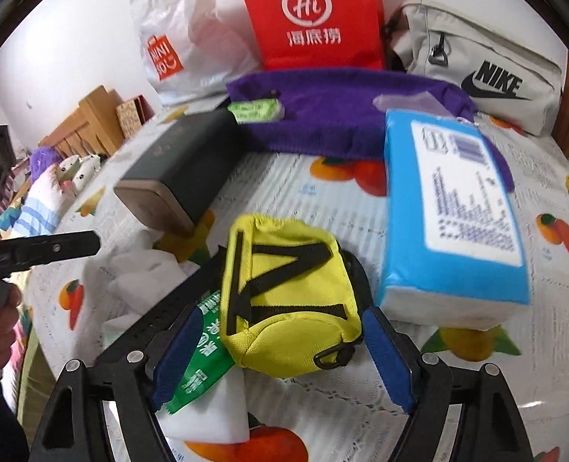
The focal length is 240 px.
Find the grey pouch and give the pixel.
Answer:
(488, 73)

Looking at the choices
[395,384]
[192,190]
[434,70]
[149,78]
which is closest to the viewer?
[395,384]

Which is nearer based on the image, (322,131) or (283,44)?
(322,131)

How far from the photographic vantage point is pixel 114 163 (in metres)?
0.361

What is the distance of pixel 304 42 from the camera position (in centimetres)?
32.5

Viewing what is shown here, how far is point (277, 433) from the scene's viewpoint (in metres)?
0.102

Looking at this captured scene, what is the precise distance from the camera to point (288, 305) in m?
0.125

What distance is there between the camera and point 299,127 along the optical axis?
0.216 m

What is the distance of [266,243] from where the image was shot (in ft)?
0.514

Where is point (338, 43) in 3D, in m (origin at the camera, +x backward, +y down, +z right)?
(-0.306, -0.319, 0.090)

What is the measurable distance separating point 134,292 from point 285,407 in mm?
124

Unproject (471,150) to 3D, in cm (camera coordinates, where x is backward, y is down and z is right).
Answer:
(-12.6, -6.0, 13.4)

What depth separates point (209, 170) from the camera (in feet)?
0.686

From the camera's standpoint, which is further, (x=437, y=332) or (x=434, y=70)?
(x=434, y=70)

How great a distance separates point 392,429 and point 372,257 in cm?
11.8

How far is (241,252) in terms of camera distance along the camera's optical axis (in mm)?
149

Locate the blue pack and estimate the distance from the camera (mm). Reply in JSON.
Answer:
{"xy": [456, 197], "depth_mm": 107}

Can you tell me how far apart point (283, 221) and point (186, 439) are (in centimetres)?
14.9

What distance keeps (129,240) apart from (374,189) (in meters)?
0.251
